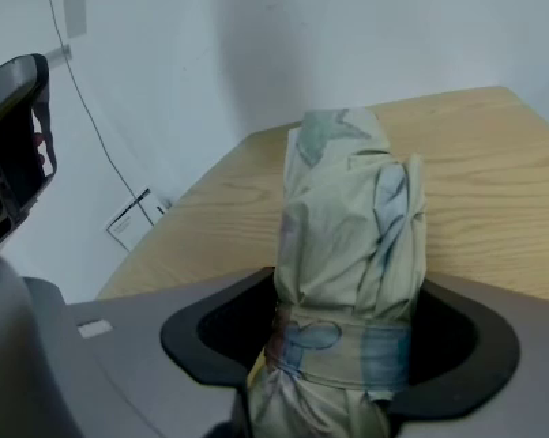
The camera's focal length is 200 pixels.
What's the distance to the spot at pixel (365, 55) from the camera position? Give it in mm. 249 mm
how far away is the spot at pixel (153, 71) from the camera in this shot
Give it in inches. 21.6 in
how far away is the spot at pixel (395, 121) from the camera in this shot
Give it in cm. 23.6 cm
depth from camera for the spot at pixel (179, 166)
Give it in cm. 91.0 cm
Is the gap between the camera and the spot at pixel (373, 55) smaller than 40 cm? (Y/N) Y
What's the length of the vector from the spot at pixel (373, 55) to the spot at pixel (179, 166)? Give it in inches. 35.1 in
